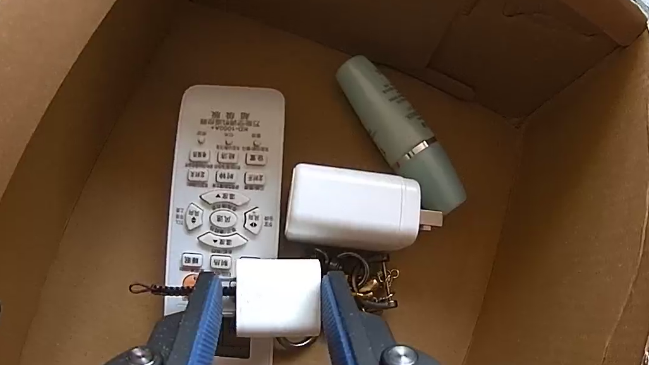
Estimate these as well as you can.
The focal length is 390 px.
If the arm on the image's left takes whichever of the two is further left, which does it take, the remote or the pale green tube? Answer: the remote
Viewing this image upside down (turned, not mirrored), which side of the remote is the white charger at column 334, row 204 on, right or left? Answer: left
